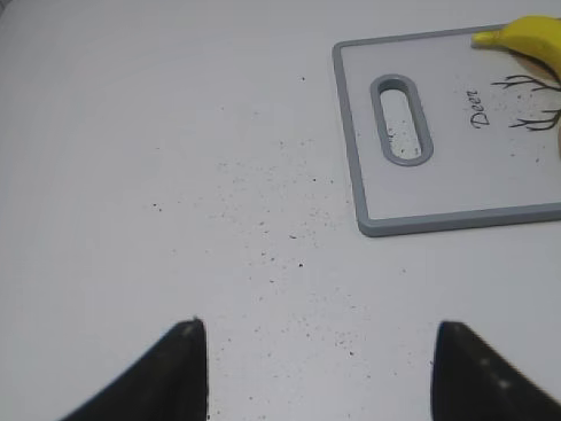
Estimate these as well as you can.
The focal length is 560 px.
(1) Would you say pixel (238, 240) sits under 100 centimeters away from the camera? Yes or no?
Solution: yes
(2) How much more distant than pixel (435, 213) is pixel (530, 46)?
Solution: 7.7 centimeters
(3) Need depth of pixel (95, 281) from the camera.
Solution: 40.6 centimeters
